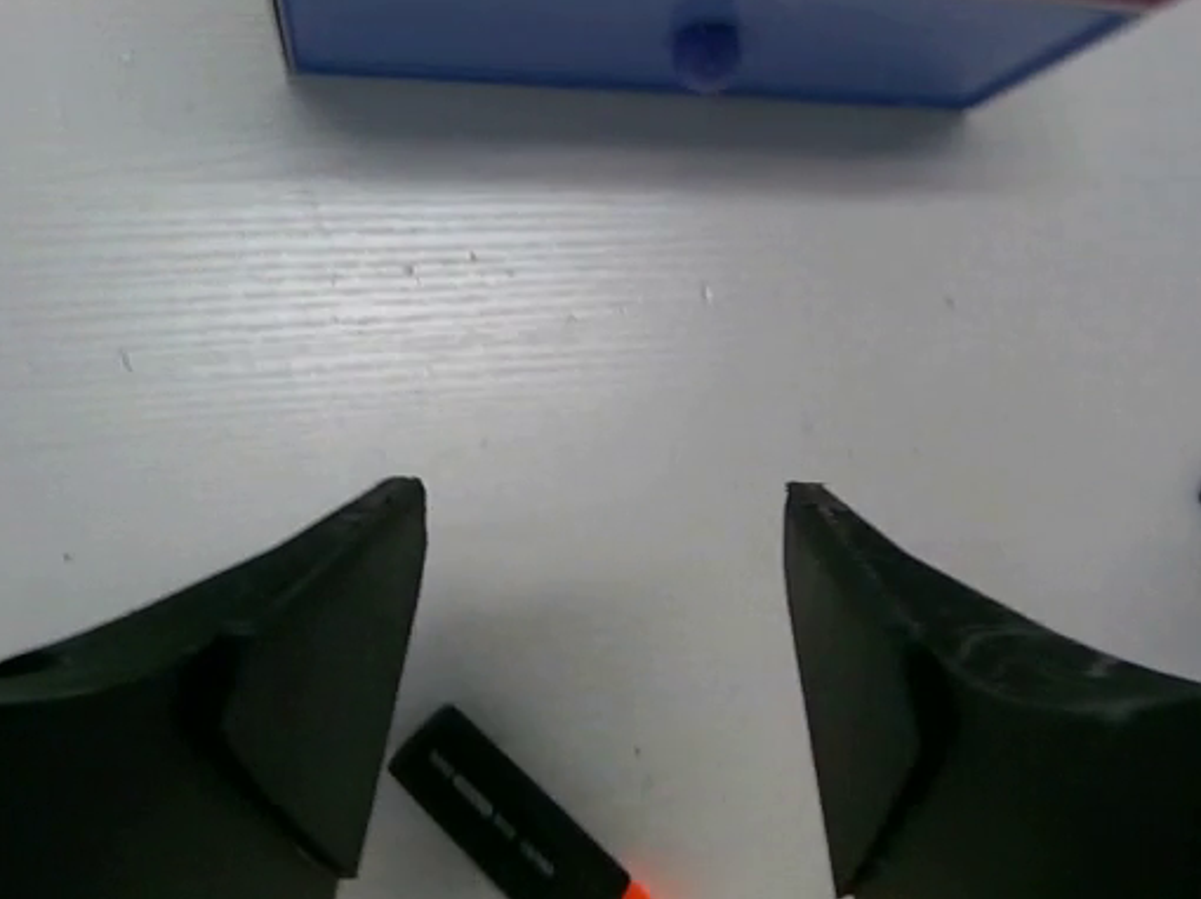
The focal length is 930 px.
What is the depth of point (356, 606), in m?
0.115
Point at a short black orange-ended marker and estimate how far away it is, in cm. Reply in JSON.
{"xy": [512, 827], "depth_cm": 25.2}
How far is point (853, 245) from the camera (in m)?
0.310
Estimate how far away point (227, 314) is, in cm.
25.2
